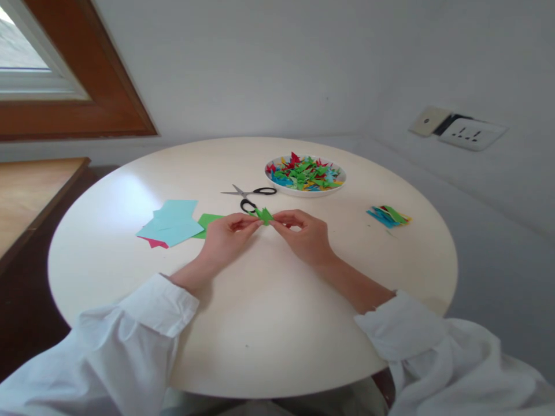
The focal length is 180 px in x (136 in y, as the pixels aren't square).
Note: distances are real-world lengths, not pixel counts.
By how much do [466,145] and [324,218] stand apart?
498 mm

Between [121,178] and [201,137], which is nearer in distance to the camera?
[121,178]

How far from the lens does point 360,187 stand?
0.478 m

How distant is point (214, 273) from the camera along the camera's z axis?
234 millimetres

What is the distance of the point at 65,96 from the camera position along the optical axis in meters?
0.468

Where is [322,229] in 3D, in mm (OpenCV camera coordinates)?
(61, 39, 266)

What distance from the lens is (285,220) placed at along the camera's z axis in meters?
0.294

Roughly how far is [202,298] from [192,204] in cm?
24.4

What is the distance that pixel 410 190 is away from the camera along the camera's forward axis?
1.611ft

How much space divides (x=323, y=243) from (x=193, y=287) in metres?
0.184

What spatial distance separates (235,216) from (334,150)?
0.545m

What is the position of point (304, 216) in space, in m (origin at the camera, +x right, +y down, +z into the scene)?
(0.038, 0.017, 0.268)

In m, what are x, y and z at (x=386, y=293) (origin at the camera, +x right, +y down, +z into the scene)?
(0.133, 0.140, 0.239)

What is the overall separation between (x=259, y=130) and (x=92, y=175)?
0.640m

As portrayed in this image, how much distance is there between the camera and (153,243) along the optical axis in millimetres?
303

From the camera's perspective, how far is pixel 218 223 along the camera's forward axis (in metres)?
0.253

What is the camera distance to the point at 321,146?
0.676 meters

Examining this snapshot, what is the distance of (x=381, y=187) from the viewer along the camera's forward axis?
487 millimetres

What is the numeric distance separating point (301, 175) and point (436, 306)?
35.4 cm
